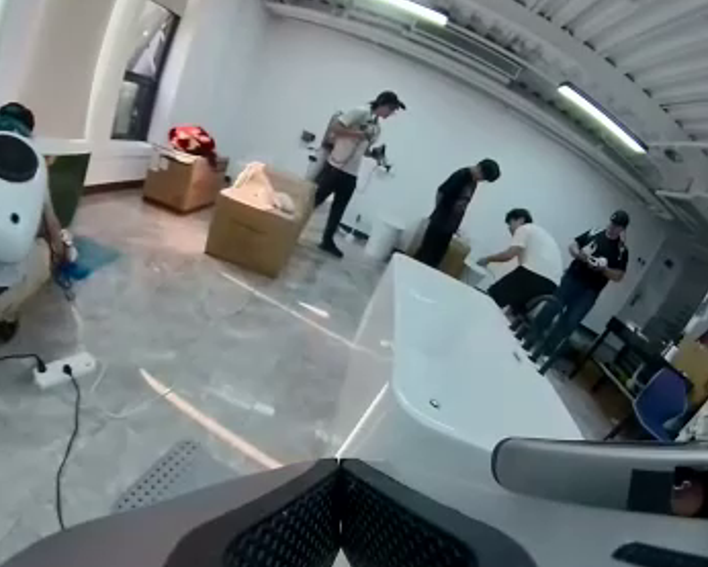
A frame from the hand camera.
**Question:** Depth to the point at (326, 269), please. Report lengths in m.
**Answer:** The camera is 2.882 m from the point at (326, 269).

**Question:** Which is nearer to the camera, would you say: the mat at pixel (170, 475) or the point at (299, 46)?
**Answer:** Should be the mat at pixel (170, 475).

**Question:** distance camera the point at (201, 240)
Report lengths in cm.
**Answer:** Depth: 232.5 cm.

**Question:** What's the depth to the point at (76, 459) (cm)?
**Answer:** About 63.3 cm from the camera.

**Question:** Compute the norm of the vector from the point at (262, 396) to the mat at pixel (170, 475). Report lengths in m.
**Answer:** approx 0.513 m

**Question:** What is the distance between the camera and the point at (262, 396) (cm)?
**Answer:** 122.2 cm or so.

